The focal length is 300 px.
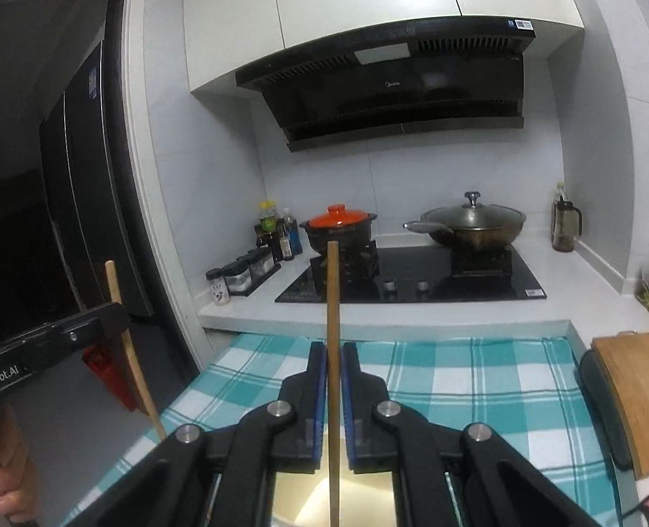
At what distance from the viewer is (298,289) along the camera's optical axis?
34.83 inches

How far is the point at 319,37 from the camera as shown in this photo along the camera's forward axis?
2.049ft

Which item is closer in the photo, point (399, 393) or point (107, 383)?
point (399, 393)

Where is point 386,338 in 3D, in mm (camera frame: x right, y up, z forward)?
(142, -170, 648)

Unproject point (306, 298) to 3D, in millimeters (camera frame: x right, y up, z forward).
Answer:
(-50, -99, 823)

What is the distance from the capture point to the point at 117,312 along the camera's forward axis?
5.30 inches

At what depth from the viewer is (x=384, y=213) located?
3.724 feet

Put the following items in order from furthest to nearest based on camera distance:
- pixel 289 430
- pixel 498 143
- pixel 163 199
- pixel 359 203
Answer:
pixel 359 203 > pixel 498 143 > pixel 163 199 > pixel 289 430

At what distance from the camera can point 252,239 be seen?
1.155 m

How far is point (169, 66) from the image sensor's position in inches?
27.75

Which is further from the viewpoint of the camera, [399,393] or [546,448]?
[399,393]

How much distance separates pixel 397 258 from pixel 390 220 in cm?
21.0

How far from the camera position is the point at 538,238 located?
92.7cm

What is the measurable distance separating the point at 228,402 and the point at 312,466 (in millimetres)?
577

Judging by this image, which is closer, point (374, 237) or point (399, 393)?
point (399, 393)

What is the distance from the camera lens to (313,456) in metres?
0.063

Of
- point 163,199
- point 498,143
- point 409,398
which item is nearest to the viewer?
point 409,398

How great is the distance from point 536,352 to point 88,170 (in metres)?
1.451

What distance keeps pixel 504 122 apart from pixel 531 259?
0.469 metres

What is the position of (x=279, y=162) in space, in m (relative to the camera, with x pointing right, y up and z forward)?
(-0.194, 0.433, 1.206)

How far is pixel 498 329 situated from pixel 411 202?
2.156ft

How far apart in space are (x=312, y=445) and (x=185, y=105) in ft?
3.415

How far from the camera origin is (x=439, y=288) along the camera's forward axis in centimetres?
73.4
